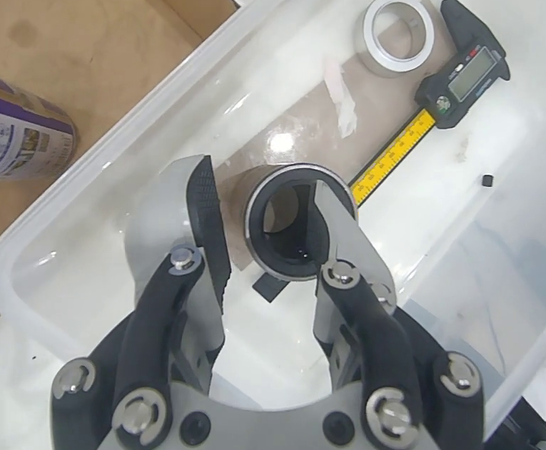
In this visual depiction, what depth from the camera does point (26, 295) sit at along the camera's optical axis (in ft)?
0.35

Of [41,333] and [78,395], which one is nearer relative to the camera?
[78,395]

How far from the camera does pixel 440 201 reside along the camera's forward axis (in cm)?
24.1

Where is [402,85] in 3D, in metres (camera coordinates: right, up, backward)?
(0.087, 0.093, -0.220)

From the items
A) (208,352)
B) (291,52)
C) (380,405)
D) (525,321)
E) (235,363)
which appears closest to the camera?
(380,405)

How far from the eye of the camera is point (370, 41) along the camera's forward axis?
198 mm

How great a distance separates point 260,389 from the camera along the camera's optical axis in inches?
9.21

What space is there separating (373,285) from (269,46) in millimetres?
164

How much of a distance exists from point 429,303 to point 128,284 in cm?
20.0

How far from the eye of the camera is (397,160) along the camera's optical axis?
0.22 m

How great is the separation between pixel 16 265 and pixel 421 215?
229 mm

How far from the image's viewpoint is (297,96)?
0.680 ft

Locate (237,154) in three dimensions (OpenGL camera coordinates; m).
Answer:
(-0.022, 0.043, -0.205)

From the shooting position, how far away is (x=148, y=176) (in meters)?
0.19

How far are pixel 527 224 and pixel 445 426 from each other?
0.20m

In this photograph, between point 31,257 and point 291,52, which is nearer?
point 31,257

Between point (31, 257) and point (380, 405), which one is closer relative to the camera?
point (380, 405)

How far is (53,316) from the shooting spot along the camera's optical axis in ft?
0.37

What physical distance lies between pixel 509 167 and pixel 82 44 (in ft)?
0.97

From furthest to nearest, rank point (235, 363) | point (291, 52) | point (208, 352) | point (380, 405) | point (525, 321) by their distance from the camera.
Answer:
point (235, 363) > point (291, 52) > point (525, 321) > point (208, 352) > point (380, 405)

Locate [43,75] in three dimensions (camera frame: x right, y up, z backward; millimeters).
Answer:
(-128, 82, -175)

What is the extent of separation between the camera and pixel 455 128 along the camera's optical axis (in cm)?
23.4

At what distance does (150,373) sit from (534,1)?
286 mm
